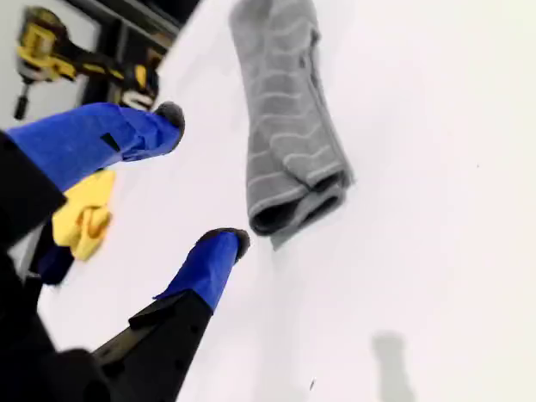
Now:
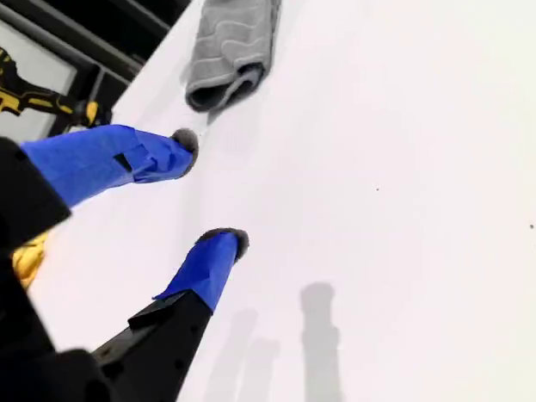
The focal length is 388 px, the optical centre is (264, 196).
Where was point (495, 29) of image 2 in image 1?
out of view
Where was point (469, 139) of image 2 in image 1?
out of view
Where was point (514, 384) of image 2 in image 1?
out of view
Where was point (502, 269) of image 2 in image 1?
out of view
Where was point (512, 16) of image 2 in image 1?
out of view
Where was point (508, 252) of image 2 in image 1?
out of view
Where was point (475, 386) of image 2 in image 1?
out of view
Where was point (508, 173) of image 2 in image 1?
out of view
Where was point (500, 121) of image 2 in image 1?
out of view
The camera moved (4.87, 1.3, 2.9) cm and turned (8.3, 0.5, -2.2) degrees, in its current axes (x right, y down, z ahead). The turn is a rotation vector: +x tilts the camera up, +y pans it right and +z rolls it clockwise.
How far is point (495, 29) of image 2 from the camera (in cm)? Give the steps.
In image 1: out of view, so can't triangulate
Estimated depth ≈ 17.7 cm
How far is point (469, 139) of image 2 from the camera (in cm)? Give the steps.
In image 1: out of view, so can't triangulate
Estimated depth ≈ 16.2 cm
